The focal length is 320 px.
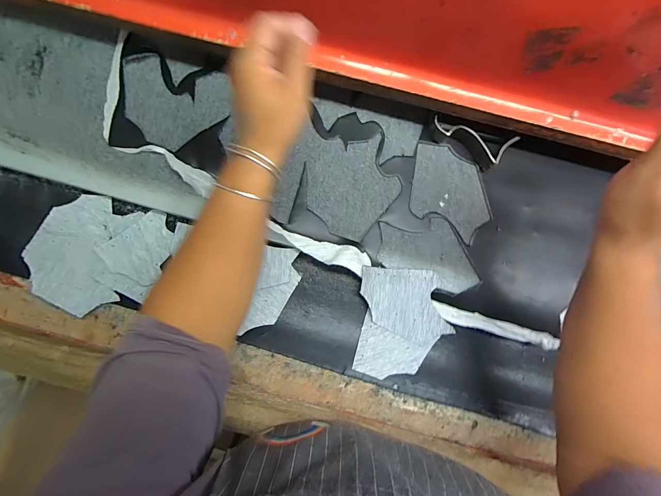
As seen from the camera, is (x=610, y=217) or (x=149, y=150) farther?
(x=149, y=150)

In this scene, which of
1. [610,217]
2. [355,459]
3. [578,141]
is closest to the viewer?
[355,459]

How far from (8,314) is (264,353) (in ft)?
1.110

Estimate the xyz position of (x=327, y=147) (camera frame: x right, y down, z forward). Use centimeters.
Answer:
(-0.3, -13.8, 44.5)

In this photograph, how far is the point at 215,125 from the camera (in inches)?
17.58

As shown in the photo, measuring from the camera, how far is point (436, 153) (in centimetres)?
44.7

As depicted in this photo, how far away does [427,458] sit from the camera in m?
0.265

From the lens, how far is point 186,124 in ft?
1.455

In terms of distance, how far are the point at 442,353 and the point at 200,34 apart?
0.508 meters

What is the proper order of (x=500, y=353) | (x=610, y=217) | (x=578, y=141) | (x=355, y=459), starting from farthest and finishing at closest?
(x=500, y=353) → (x=578, y=141) → (x=610, y=217) → (x=355, y=459)

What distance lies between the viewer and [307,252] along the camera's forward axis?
1.388ft

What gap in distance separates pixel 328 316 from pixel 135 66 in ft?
1.430

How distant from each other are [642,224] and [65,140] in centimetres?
63.7

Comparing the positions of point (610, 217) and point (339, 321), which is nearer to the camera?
point (610, 217)

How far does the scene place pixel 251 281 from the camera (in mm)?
333

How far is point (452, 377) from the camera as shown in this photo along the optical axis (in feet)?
1.424

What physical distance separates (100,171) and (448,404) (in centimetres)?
55.3

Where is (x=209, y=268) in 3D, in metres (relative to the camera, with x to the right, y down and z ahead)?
(-0.107, 0.018, 0.289)

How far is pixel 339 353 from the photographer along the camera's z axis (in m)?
0.435

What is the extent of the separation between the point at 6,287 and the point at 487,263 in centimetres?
63.4

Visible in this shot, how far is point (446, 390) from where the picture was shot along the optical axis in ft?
1.398

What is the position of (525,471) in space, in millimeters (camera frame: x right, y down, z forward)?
(239, 274, 397)

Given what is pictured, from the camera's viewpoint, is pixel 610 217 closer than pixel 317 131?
Yes
